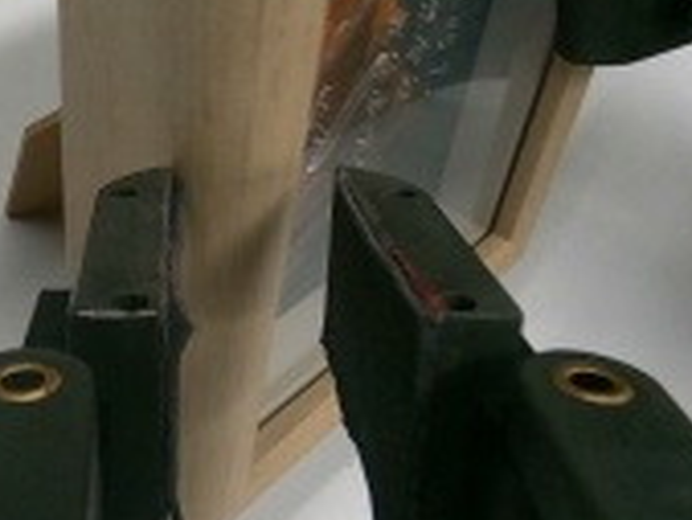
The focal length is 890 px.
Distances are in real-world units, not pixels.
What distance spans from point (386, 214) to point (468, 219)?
0.112 metres

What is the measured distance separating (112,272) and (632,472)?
0.144 feet

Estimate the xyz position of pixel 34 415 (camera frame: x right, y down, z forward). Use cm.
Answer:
(-2.3, 1.2, 6.4)

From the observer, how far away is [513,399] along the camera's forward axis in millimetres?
75

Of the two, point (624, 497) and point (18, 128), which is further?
point (18, 128)

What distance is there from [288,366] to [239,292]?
1.90 inches

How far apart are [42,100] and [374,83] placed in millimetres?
98

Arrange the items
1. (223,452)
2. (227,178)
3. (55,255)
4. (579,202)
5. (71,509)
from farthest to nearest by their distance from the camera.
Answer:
(579,202) > (55,255) > (223,452) > (227,178) > (71,509)

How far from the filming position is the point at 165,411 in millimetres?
78

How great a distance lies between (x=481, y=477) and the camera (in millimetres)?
82

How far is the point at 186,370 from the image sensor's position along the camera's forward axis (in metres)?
0.116

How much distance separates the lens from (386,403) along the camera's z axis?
0.284 feet

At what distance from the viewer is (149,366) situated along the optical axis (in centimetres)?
7.4

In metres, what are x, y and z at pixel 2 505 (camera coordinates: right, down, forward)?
(-0.022, 0.016, 0.055)

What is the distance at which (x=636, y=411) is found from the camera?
72mm

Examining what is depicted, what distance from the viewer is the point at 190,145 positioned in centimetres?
9.7

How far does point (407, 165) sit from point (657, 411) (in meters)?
0.099

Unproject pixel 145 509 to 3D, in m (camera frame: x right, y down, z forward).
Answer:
(-0.018, 0.022, 0.077)

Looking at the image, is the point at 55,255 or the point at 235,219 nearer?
the point at 235,219

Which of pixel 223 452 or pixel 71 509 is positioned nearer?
pixel 71 509

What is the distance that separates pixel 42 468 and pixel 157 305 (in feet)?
0.064

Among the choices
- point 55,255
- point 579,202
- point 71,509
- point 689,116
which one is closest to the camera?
point 71,509

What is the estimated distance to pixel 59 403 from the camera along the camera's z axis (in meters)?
0.065
